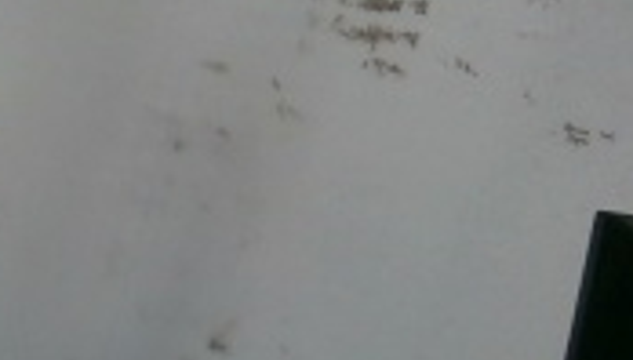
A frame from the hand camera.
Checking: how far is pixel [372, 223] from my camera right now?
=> It's roughly 11.6in from the lens.
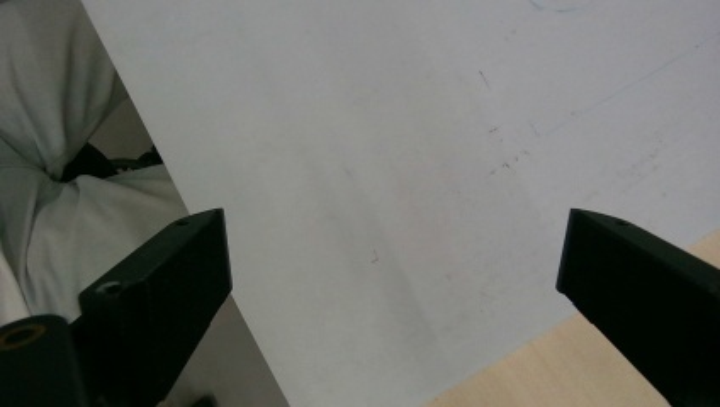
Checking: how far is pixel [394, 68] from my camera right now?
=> It's roughly 10.8in from the lens.
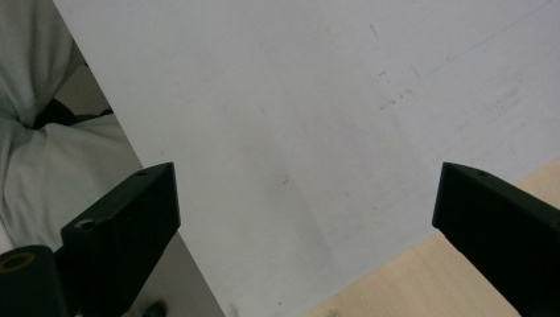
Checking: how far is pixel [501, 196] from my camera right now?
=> It's roughly 2.8in from the lens.
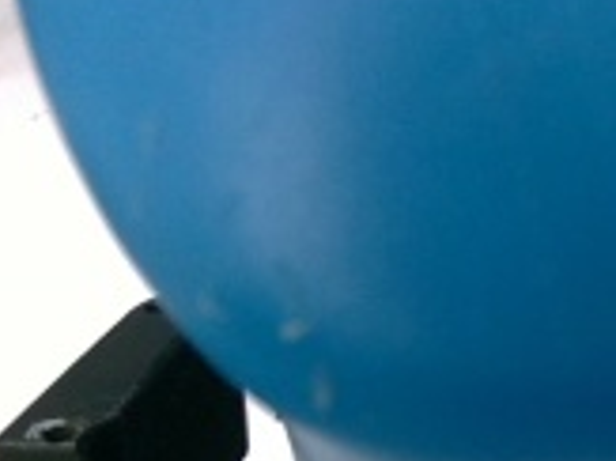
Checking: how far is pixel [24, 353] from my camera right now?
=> It's roughly 10.0in from the lens.
